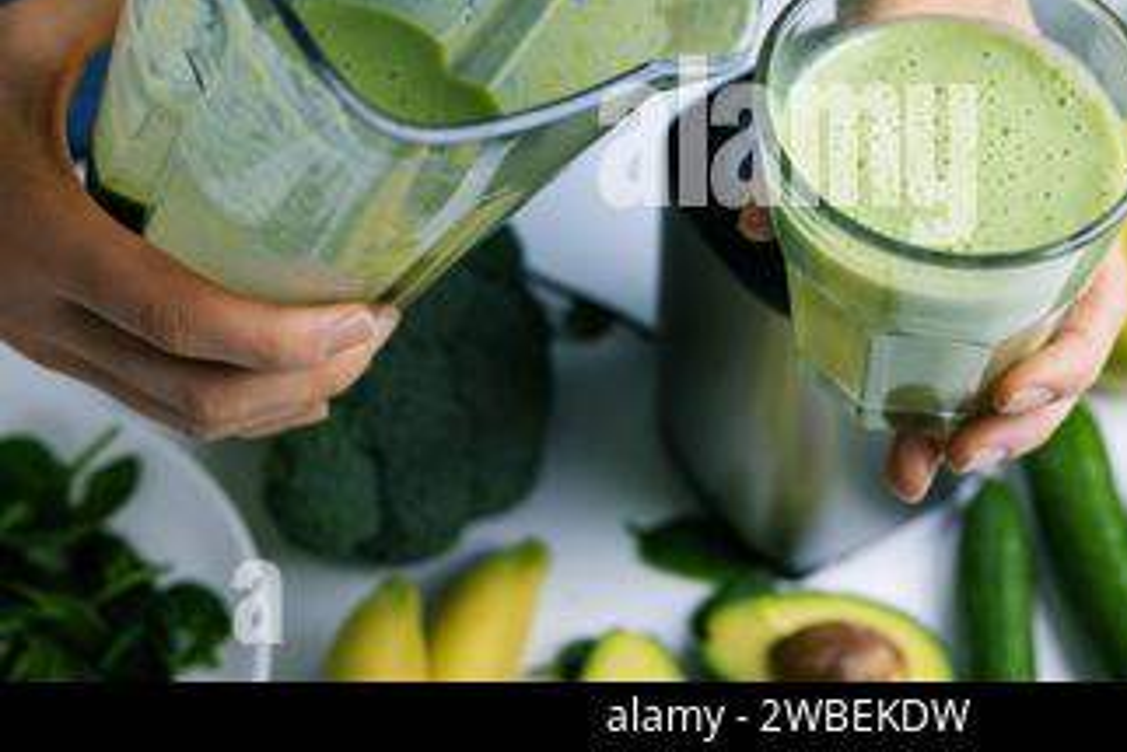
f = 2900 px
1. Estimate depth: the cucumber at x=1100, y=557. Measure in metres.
1.163
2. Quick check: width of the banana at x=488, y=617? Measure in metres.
0.036
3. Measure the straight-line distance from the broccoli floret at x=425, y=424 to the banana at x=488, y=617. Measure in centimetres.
8.0
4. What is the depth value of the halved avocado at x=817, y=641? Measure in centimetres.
112.0
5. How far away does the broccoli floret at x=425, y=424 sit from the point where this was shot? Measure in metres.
1.146
